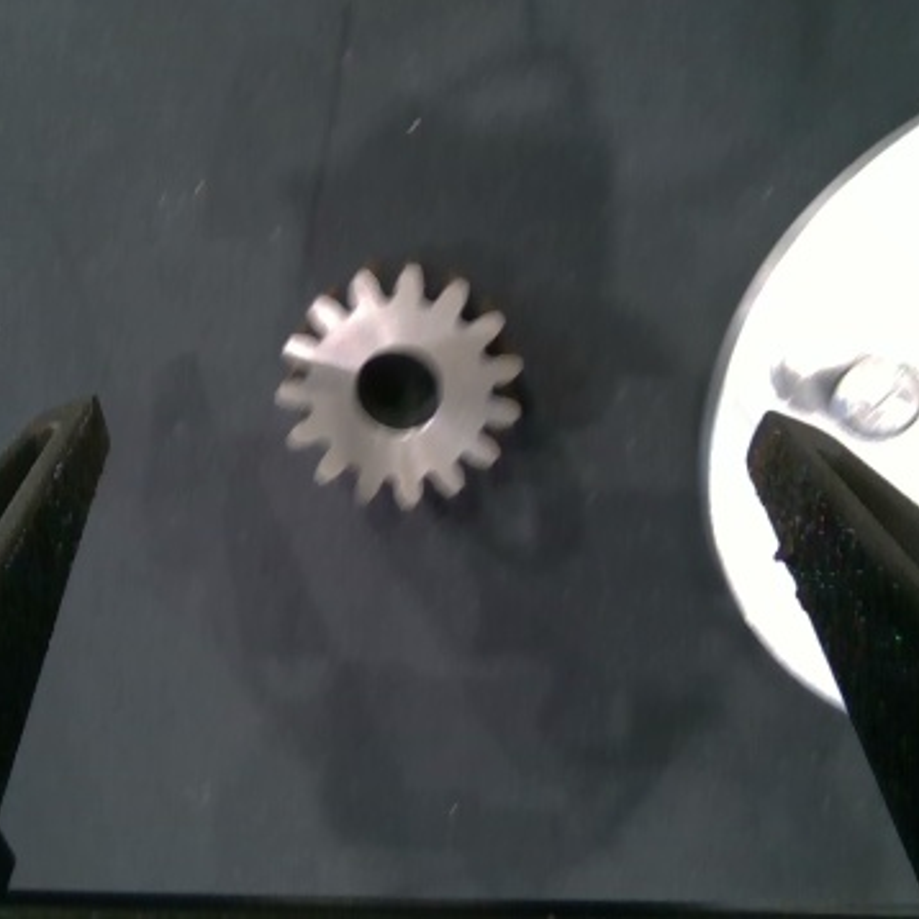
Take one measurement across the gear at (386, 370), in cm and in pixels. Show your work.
True span ≈ 3.7 cm
Edge pixels: (323, 295), (462, 460)
Span in the image = √((462 - 323)² + (460 - 295)²) = 216 px
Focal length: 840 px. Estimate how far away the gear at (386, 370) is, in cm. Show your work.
Depth = focal length × true span / span in the image = 840 × 3.7 / 216 = 14.4 cm
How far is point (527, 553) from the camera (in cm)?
17.7
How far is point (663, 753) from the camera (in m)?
0.190
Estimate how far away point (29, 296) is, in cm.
16.8
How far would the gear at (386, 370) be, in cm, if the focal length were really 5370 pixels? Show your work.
Depth = focal length × true span / span in the image = 5370 × 3.7 / 216 = 92.0 cm
